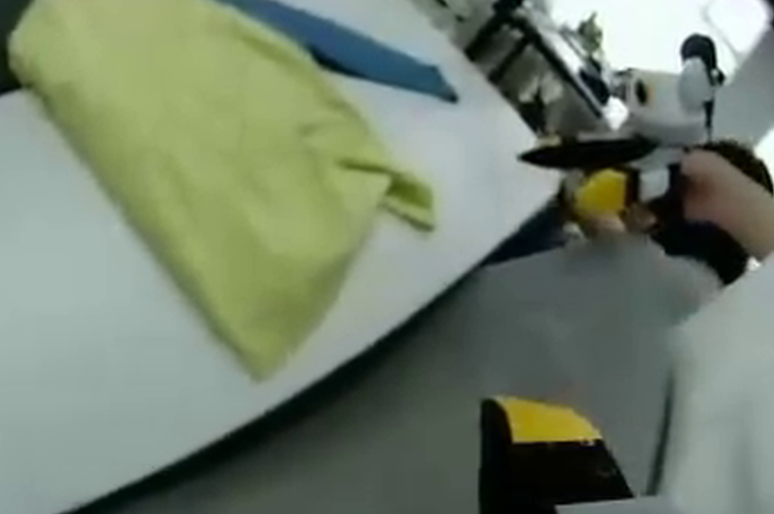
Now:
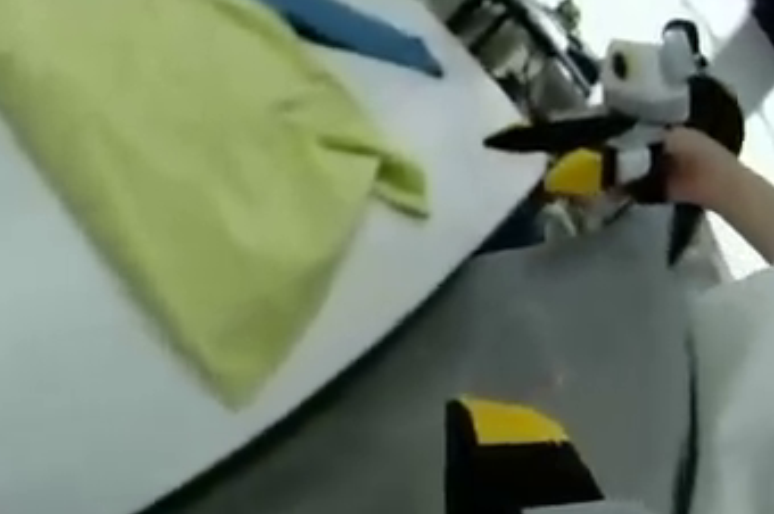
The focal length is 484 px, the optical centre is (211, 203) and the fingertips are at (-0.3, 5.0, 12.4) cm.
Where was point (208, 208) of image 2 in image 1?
[240, 219]
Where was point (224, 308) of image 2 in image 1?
[252, 301]
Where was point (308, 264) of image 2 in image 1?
[322, 266]
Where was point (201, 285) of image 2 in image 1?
[235, 284]
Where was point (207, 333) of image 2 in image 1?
[239, 320]
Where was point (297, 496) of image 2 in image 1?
[313, 465]
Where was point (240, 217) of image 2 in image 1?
[267, 227]
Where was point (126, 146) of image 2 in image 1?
[172, 165]
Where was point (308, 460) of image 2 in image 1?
[327, 436]
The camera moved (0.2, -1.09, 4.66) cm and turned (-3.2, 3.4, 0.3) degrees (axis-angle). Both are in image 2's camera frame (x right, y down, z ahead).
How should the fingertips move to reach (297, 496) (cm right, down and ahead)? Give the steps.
Match in image 1: (313, 465)
Lens distortion: too large to triangulate
Estimated depth ≈ 20.3 cm
Right of the camera ≈ 4.2 cm
Down from the camera ≈ 14.4 cm
From the fingertips = (right, down, depth) - fingertips = (4.2, 14.4, 20.3) - (-0.3, 5.0, 12.4) = (4.5, 9.4, 7.9) cm
Between the fingers? no
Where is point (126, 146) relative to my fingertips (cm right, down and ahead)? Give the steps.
Match in image 1: (172, 165)
Lens distortion: too large to triangulate
Estimated depth ≈ 24.5 cm
Right of the camera = (x - centre x) × depth / focal length = (126 - 211) × 24.5 / 484 = -4.3 cm
Down from the camera = (y - centre y) × depth / focal length = (146 - 203) × 24.5 / 484 = -2.9 cm
From the fingertips = (right, down, depth) - fingertips = (-4.3, -2.9, 24.5) - (-0.3, 5.0, 12.4) = (-4.0, -7.9, 12.1) cm
Between the fingers? no
